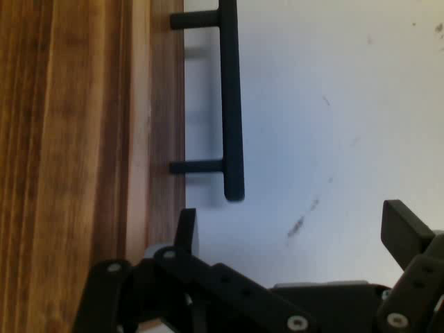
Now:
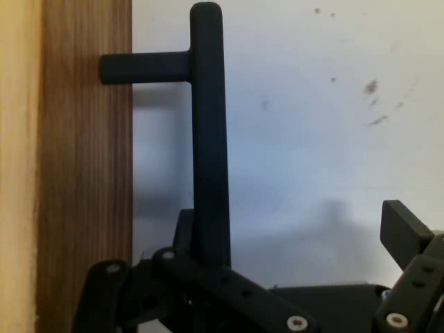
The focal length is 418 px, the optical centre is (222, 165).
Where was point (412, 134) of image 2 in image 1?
out of view
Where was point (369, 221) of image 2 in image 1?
out of view
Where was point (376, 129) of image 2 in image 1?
out of view
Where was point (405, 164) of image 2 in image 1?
out of view
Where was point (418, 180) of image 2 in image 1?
out of view
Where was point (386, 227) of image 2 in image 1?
on the gripper
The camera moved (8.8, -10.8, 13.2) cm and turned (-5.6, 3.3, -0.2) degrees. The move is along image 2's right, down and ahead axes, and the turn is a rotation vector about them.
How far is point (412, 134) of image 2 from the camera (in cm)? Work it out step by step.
In image 1: out of view, so can't triangulate
Depth by eye ≈ 23.7 cm
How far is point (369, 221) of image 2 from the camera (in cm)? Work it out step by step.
In image 1: out of view, so can't triangulate
Depth by eye ≈ 22.9 cm
